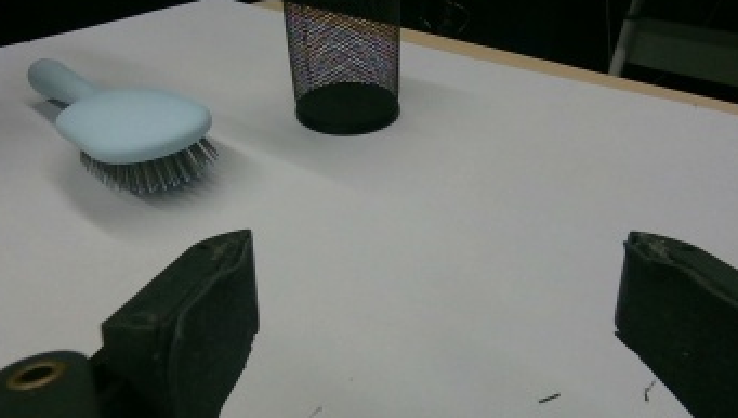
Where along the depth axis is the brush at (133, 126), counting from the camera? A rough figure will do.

28 cm.

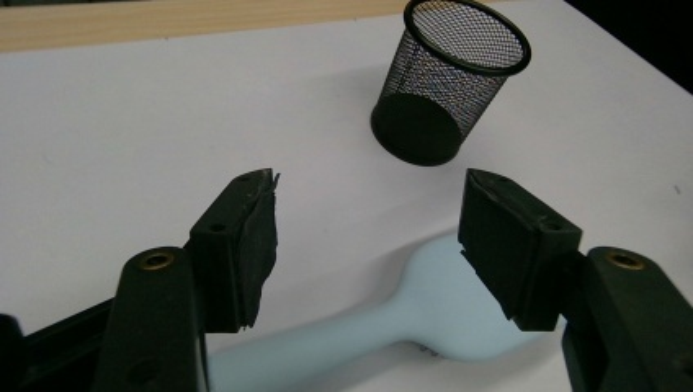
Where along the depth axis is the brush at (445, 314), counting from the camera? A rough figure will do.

19 cm.

